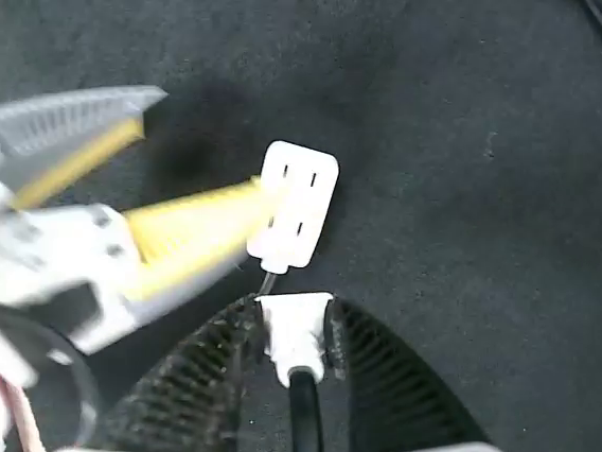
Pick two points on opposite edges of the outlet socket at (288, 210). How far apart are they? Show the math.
Real size: about 5.9 cm
Edge pixels: (272, 272), (306, 147)
Size in the image = sqrt((306 - 272)^2 + (272 - 147)^2) = 130 px
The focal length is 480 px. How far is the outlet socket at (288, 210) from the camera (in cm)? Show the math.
Depth = focal length * real size / size in the image = 480 * 5.9 / 130 = 21.8 cm
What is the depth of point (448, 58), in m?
0.20
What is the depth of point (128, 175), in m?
0.22
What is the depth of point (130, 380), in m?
0.26
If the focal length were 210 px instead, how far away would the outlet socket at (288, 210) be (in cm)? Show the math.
Depth = focal length * real size / size in the image = 210 * 5.9 / 130 = 9.5 cm
